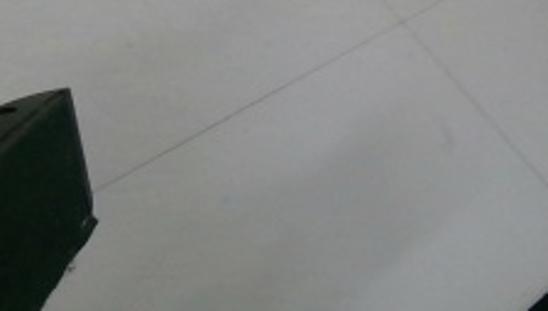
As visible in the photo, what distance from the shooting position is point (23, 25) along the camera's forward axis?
18.7 centimetres

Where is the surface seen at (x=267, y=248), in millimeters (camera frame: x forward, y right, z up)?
(162, -2, -28)

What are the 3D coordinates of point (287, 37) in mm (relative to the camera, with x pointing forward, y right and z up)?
(196, 5, 43)

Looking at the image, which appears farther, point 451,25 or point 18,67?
point 451,25

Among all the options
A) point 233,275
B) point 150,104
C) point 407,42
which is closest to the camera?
point 233,275

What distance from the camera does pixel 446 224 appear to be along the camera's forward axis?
0.558 ft

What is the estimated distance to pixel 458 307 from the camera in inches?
6.25

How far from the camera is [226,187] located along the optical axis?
6.66 inches

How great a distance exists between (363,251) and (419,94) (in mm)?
64

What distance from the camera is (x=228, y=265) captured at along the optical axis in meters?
0.16

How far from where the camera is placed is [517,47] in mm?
205

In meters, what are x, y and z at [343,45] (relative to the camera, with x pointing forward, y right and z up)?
(0.197, 0.026, 0.041)

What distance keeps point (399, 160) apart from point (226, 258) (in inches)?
2.63

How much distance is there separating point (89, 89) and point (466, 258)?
0.13 meters

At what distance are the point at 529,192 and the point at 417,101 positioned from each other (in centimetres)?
5.1

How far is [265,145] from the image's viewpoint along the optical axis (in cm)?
17.6

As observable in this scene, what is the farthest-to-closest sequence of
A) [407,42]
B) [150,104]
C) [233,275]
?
[407,42]
[150,104]
[233,275]

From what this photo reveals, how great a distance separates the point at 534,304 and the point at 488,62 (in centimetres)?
9.2

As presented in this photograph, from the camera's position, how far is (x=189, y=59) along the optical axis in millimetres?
188

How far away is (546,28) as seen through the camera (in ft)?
0.69

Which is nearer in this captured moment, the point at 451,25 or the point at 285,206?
the point at 285,206

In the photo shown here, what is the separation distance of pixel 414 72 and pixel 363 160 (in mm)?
43
